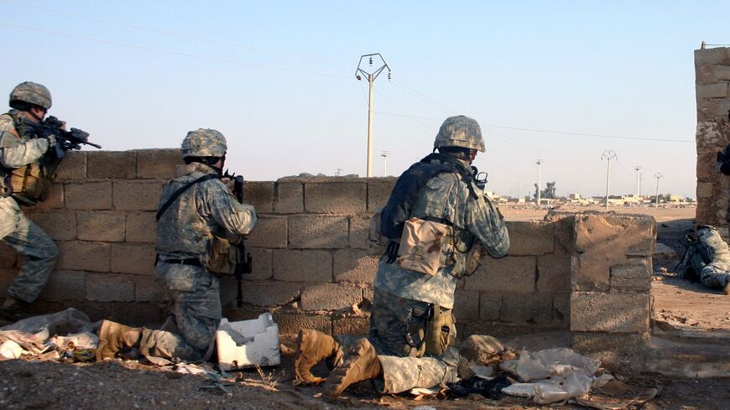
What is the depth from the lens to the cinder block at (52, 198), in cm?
604.7
